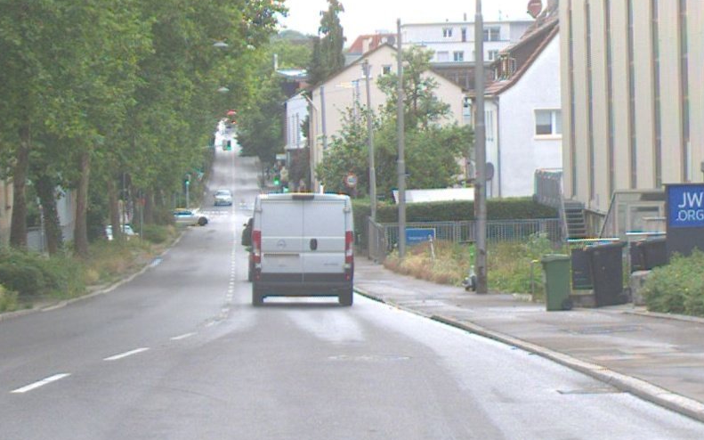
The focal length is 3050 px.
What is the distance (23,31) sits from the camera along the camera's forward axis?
59700 millimetres

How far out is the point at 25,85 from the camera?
196 feet

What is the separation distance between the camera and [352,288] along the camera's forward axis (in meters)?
60.8

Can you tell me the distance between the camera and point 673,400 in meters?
23.3
